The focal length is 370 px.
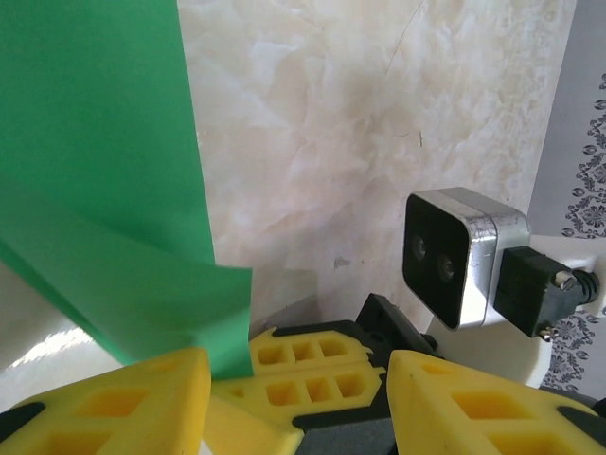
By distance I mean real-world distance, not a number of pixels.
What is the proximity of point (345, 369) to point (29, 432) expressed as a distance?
92 millimetres

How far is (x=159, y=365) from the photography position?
0.08 metres

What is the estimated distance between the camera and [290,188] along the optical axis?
0.15 metres

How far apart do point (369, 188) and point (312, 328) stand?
84mm

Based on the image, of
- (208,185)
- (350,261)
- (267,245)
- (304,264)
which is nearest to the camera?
(208,185)

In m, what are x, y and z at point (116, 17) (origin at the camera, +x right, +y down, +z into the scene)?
(-0.045, -0.053, 0.092)

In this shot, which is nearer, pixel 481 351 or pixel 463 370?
pixel 463 370

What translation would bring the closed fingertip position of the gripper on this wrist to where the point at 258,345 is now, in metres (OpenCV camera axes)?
(-0.015, 0.009, 0.046)

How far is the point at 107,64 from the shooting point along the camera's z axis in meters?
0.09

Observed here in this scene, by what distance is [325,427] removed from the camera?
10.5cm

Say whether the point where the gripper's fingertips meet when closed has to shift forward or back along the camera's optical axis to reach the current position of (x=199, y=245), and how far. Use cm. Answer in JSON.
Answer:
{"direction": "forward", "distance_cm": 3.3}

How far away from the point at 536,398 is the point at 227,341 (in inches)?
3.38

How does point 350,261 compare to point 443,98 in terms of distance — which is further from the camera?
point 443,98

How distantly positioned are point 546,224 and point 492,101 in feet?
1.11

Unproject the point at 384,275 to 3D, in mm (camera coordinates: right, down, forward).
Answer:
(55, 28, 233)

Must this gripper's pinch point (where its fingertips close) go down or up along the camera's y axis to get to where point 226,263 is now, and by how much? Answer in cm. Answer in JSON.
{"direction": "up", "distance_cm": 2.2}

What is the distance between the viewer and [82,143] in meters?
0.09

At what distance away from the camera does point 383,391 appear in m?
0.12

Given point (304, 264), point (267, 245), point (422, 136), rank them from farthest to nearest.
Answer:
point (422, 136), point (304, 264), point (267, 245)

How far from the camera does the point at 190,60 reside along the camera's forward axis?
109 millimetres

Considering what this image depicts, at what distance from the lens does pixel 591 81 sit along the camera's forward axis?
493 mm

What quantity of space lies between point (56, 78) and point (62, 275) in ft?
0.16

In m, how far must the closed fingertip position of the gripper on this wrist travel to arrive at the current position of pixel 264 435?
0.03

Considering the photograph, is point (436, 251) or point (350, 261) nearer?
point (436, 251)

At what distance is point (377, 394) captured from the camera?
0.385 ft

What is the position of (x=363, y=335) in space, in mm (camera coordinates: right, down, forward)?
(26, 41, 146)

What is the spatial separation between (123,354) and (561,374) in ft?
2.32
